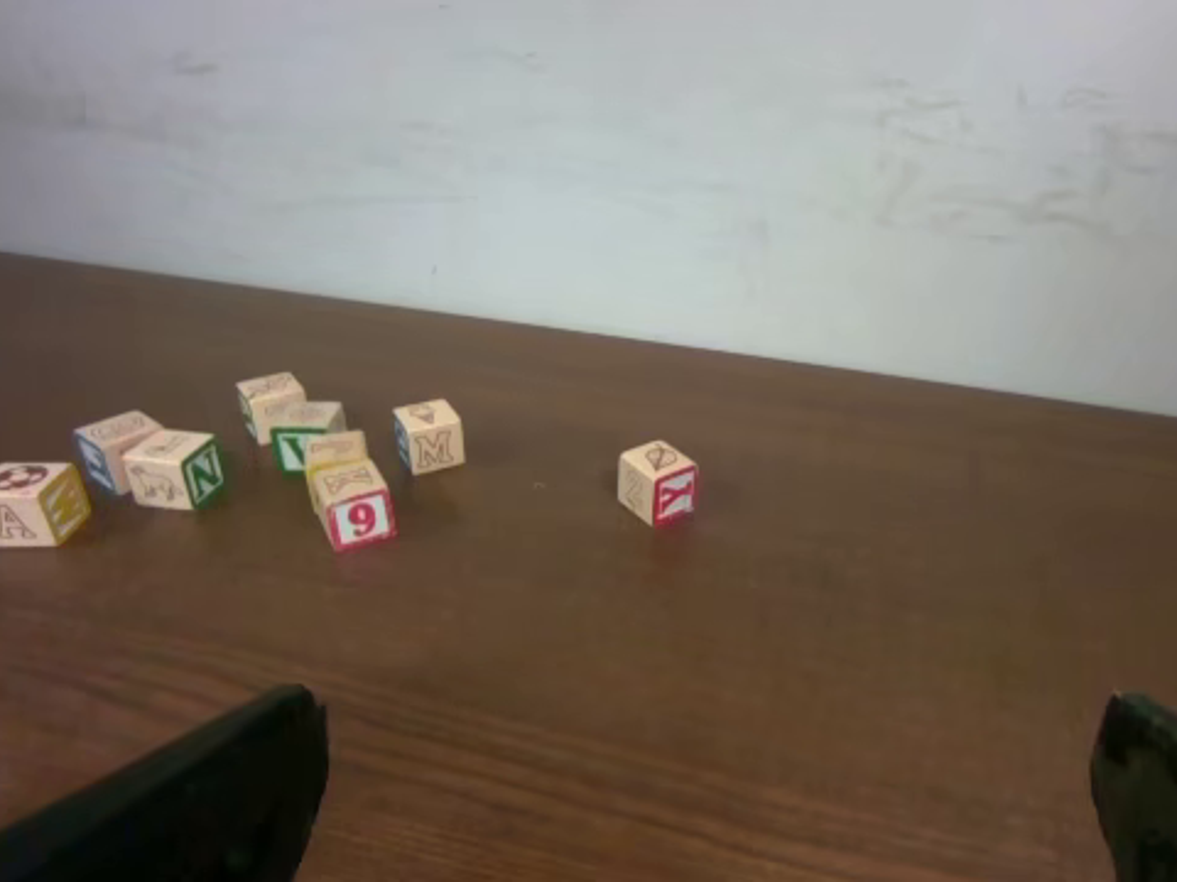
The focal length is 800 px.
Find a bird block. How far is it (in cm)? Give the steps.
Position in the image: (30, 505)
Opposite edges: (25, 463), (28, 544)
Span in pixels = sqrt((28 - 25)^2 + (544 - 463)^2) = 81 px
Real span: about 3.8 cm
Depth = focal length * real span / span in pixels = 800 * 3.8 / 81 = 37.5 cm
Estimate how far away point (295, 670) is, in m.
0.319
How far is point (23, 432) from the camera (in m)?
0.461
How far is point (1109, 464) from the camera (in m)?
0.524
